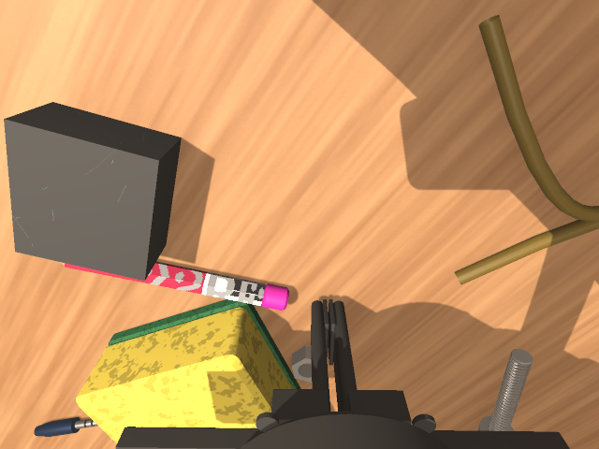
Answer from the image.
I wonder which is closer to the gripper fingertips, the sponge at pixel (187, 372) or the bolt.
the sponge
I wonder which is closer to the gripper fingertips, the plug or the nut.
the nut
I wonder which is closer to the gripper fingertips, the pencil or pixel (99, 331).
the pencil
